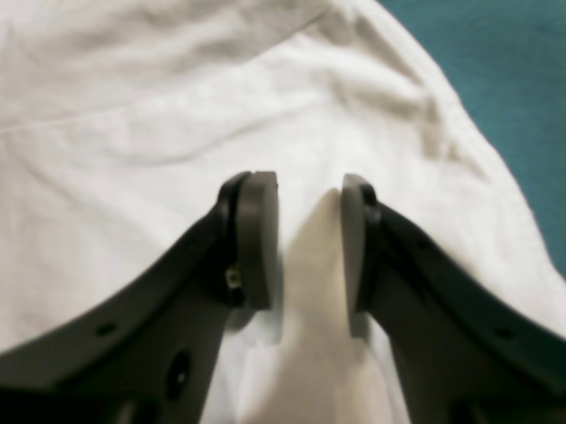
depth diff pixel column 197, row 42 - pixel column 458, row 225 = 0.027 m
distance from camera to the T-shirt at pixel column 76, row 176 = 0.126 m
pixel column 432, row 40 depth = 0.124 m
distance from camera to pixel column 492, row 308 = 0.058 m
